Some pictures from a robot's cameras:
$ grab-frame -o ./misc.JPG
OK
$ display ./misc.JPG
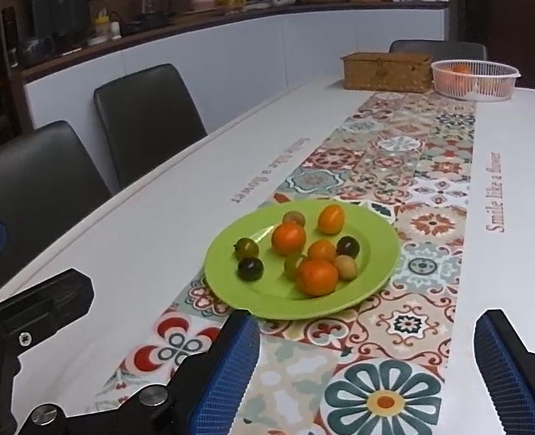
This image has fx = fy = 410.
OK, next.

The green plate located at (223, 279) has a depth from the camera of 43cm.
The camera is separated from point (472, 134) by 73cm.
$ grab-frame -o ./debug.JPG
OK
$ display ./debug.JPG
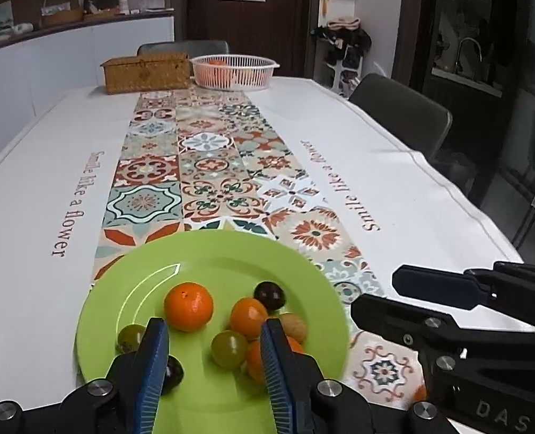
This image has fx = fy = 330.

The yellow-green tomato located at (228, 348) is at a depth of 22cm.
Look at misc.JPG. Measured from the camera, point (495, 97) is 91cm away.
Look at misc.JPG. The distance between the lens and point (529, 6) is 175cm.
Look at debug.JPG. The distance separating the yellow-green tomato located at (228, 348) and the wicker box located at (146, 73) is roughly 86cm.
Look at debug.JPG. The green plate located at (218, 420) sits 18cm from the camera.
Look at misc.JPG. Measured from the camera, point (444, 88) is 99cm away.
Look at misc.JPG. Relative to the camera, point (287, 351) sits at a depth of 35cm.
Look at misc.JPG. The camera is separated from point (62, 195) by 94cm.
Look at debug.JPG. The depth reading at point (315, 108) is 81cm.
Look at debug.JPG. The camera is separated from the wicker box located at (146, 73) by 83cm.
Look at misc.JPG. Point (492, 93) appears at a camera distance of 91cm.
